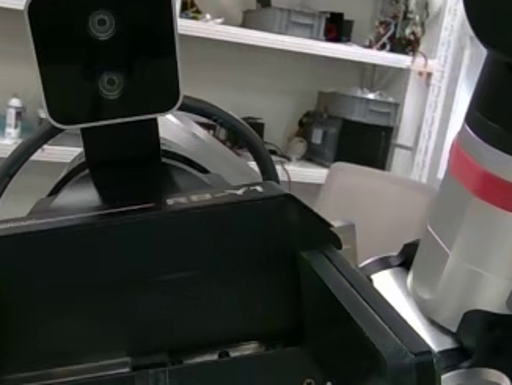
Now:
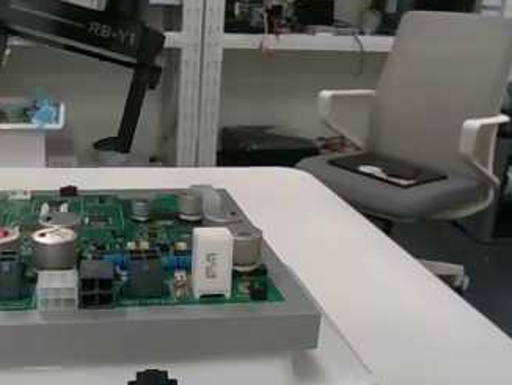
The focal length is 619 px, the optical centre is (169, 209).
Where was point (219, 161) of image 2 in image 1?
hidden
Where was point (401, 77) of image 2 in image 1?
hidden
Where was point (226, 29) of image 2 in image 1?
hidden
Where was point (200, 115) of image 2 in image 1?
hidden
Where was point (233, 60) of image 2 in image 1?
hidden
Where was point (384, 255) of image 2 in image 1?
out of view
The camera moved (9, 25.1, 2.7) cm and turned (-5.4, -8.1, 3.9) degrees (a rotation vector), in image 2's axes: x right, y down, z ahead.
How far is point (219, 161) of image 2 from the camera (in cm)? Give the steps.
Match in image 1: hidden, so can't triangulate
Estimated depth ≈ 291.3 cm
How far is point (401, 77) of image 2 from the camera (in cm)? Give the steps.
Match in image 1: hidden, so can't triangulate
Estimated depth ≈ 214.5 cm
